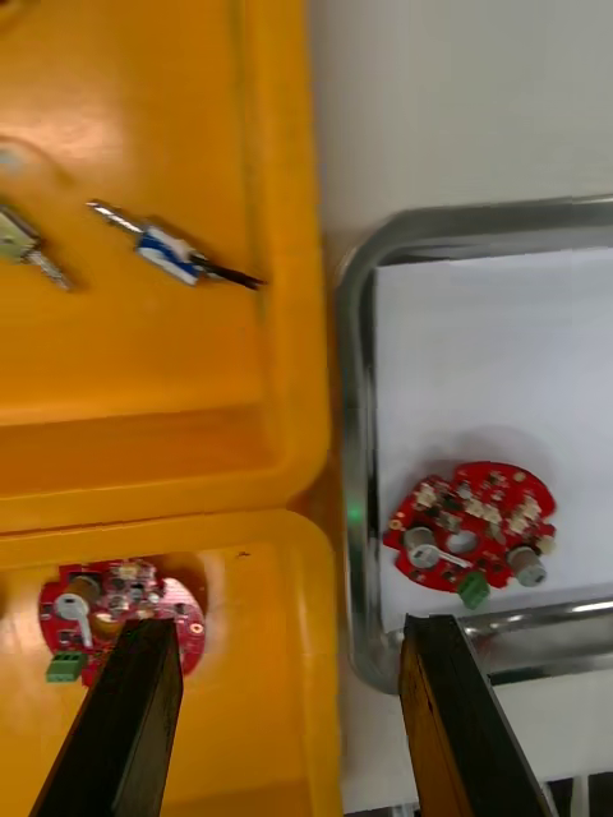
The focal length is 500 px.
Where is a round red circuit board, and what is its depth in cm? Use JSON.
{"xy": [482, 517], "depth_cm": 26.3}
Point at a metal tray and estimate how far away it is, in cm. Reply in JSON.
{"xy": [568, 636], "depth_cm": 29.3}
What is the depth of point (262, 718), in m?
0.309
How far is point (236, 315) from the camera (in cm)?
23.5
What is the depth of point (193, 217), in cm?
22.1
